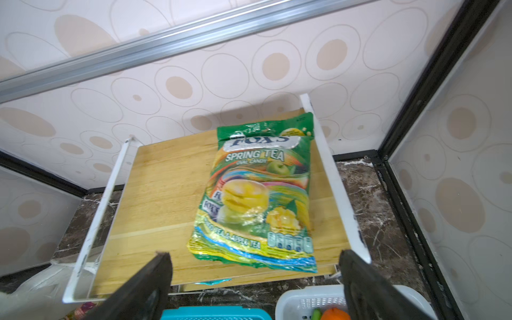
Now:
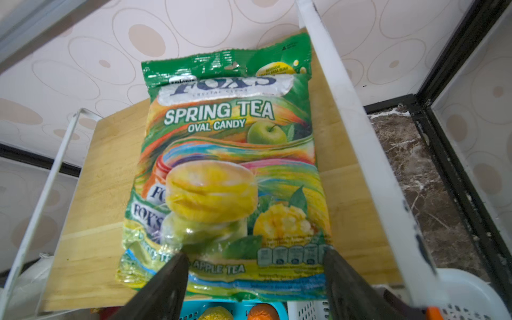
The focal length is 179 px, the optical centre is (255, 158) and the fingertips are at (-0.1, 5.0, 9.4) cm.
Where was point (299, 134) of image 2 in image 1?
[298, 172]
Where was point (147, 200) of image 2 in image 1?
[212, 198]
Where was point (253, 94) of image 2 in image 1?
[274, 146]
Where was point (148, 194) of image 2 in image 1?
[212, 196]
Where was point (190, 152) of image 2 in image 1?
[235, 174]
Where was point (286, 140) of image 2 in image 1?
[289, 174]
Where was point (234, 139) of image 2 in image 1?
[259, 169]
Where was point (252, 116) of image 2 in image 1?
[271, 157]
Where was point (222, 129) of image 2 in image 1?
[254, 163]
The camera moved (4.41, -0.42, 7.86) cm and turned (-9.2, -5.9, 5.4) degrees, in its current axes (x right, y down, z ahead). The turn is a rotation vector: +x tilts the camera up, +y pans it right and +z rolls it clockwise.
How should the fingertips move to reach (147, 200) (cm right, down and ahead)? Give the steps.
Match in image 1: (212, 198)
Lens distortion: small
With the camera's turn undone = (212, 198) rotated by (9.2, 5.9, -5.4) degrees = (234, 171)
Disparity in x = 234 − 147 = 87 px
Pixels from centre = 234 − 255 = -21 px
Depth = (focal length × move right − pixels from centre × move ahead) / disparity = (179 × 4.41 − (-21) × 7.86) / 87 = (789.39 − (-165.06)) / 87 = 954.45 / 87 = 11.0 cm
Right of the camera ≈ -6.7 cm
Down from the camera ≈ 2.4 cm
From the fingertips = (right, down, depth) − fingertips = (-6.7, 2.4, 11.0) − (-0.1, 5.0, 9.4) = (-6.6, -2.6, 1.6) cm
Between the fingers? no
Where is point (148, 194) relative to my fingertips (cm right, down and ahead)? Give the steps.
Match in image 1: (212, 196)
Lens distortion: small
With the camera's turn undone = (212, 196) rotated by (9.2, 5.9, -5.4) degrees = (234, 169)
Disparity in x = 234 − 148 = 86 px
Pixels from centre = 234 − 255 = -21 px
Depth = (focal length × move right − pixels from centre × move ahead) / disparity = (179 × 4.41 − (-21) × 7.86) / 86 = (789.39 − (-165.06)) / 86 = 954.45 / 86 = 11.1 cm
Right of the camera = (x − centre x) × depth / focal length = (148 − 255) × 11.1 / 179 = -6.6 cm
Down from the camera = (y − centre y) × depth / focal length = (194 − 158) × 11.1 / 179 = 2.2 cm
From the fingertips = (right, down, depth) − fingertips = (-6.6, 2.2, 11.1) − (-0.1, 5.0, 9.4) = (-6.5, -2.8, 1.7) cm
Between the fingers? no
